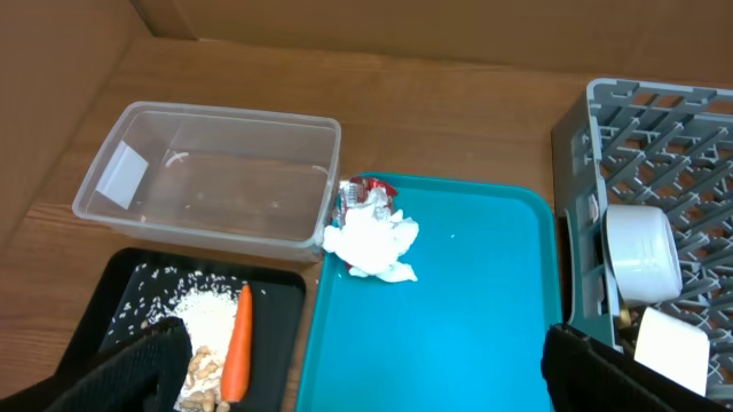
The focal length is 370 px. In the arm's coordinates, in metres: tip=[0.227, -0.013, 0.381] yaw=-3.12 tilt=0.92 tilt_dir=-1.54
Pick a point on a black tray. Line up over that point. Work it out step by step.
Black tray: at (276, 303)
Where the gripper would land: (370, 381)
Offset right in the image: about -0.124 m
Offset up in the image: about 0.093 m
Image right, in the arm's axes = (cos(yaw), sin(yaw)) = (cos(-3.12), sin(-3.12)) = (-1.000, -0.022)
Image up, in the arm's axes = (-sin(yaw), cos(yaw)) = (0.022, -1.000)
Move = offset right * image right + offset up * image up = -0.124 * (-1.000, -0.022) + 0.093 * (0.022, -1.000) = (0.126, -0.090) m
Target = tip + move = (0.227, -0.013) + (0.126, -0.090) = (0.353, -0.103) m
Distance to move = sqrt(0.126^2 + (-0.090)^2) = 0.155 m
Lined up before moving (within 0.02 m)? 0.155 >= 0.02, so no
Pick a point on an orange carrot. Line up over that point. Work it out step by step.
Orange carrot: at (235, 378)
Where the gripper would land: (370, 381)
Offset right in the image: about -0.160 m
Offset up in the image: about 0.002 m
Image right, in the arm's axes = (cos(yaw), sin(yaw)) = (cos(-3.12), sin(-3.12)) = (-1.000, -0.022)
Image up, in the arm's axes = (-sin(yaw), cos(yaw)) = (0.022, -1.000)
Move = offset right * image right + offset up * image up = -0.160 * (-1.000, -0.022) + 0.002 * (0.022, -1.000) = (0.160, 0.002) m
Target = tip + move = (0.227, -0.013) + (0.160, 0.002) = (0.387, -0.011) m
Distance to move = sqrt(0.160^2 + 0.002^2) = 0.160 m
Lined up before moving (within 0.02 m)? 0.160 >= 0.02, so no
